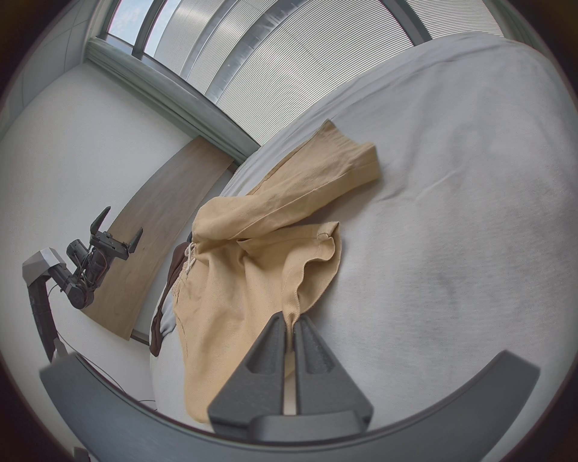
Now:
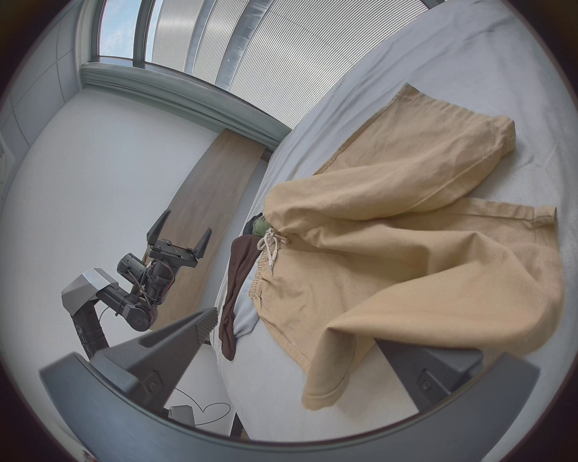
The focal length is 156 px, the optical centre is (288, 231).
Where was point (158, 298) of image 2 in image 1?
[94, 282]
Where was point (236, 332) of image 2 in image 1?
[161, 330]
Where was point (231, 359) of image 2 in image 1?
[156, 355]
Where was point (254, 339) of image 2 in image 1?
[172, 337]
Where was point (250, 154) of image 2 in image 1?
[218, 164]
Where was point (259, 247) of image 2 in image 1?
[186, 254]
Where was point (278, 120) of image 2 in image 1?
[250, 137]
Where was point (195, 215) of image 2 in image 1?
[151, 215]
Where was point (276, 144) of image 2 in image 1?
[244, 159]
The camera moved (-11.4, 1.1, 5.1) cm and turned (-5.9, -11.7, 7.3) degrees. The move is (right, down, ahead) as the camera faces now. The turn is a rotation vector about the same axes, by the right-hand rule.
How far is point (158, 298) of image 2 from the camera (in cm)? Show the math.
In image 1: (94, 282)
Lens distortion: too large to triangulate
Estimated depth ≈ 26.4 cm
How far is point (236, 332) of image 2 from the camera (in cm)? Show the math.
In image 1: (161, 330)
Lens distortion: too large to triangulate
Estimated depth ≈ 37.5 cm
